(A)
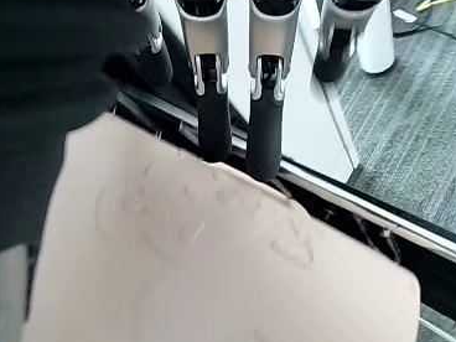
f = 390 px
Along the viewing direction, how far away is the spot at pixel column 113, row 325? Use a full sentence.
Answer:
From where the picture was taken, the spot at pixel column 113, row 325 is about 0.108 m away.
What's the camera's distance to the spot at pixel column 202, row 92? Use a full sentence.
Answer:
The spot at pixel column 202, row 92 appears at a camera distance of 0.147 m.
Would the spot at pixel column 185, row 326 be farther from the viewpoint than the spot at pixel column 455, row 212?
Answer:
nope
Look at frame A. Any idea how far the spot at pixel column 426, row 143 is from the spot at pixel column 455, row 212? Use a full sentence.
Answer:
The distance separating the spot at pixel column 426, row 143 and the spot at pixel column 455, row 212 is roughly 0.114 m.
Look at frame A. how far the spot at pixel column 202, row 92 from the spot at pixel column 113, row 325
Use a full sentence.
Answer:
In the real scene, the spot at pixel column 202, row 92 and the spot at pixel column 113, row 325 are separated by 0.083 m, point to point.
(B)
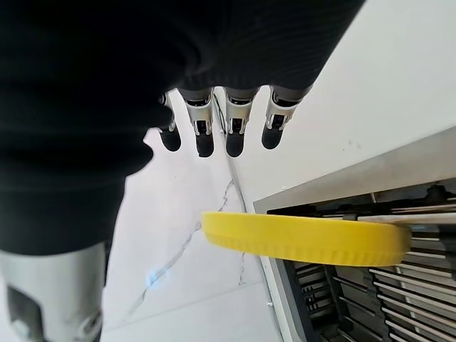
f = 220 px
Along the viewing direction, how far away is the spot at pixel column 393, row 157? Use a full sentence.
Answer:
The z-distance from the camera to the spot at pixel column 393, row 157 is 0.138 m.
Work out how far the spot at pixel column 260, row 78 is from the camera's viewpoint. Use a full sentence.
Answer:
The spot at pixel column 260, row 78 has a depth from the camera of 0.083 m.
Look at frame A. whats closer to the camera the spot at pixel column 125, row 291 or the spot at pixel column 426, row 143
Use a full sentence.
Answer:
Between the spot at pixel column 125, row 291 and the spot at pixel column 426, row 143, the one more in the foreground is the spot at pixel column 125, row 291.
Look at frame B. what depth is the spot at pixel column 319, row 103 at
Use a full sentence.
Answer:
The depth of the spot at pixel column 319, row 103 is 0.198 m.
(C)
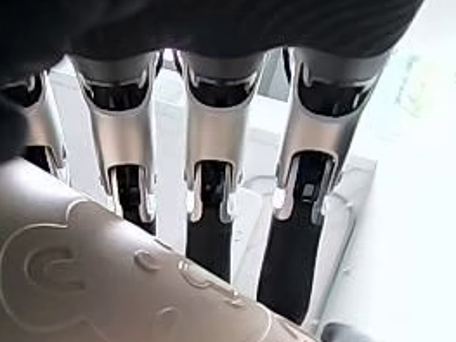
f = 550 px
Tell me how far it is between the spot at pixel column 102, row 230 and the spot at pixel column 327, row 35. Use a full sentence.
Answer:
In the real scene, the spot at pixel column 102, row 230 and the spot at pixel column 327, row 35 are separated by 0.050 m, point to point.
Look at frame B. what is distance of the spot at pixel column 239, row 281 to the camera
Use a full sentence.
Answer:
The distance between the lens and the spot at pixel column 239, row 281 is 0.514 m.
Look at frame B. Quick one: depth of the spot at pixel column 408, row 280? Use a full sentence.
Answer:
Seen from the camera, the spot at pixel column 408, row 280 lies at a depth of 0.223 m.
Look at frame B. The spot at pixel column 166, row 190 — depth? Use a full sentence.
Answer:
The spot at pixel column 166, row 190 sits 0.528 m from the camera.
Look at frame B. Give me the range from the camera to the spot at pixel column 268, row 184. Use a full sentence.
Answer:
The distance between the lens and the spot at pixel column 268, row 184 is 0.370 m.
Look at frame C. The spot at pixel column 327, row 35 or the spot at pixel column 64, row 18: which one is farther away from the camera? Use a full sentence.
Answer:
In terms of distance to the camera, between the spot at pixel column 327, row 35 and the spot at pixel column 64, row 18 the larger belongs to the spot at pixel column 327, row 35.
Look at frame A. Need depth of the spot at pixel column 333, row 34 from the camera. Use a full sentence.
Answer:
The spot at pixel column 333, row 34 sits 0.130 m from the camera.
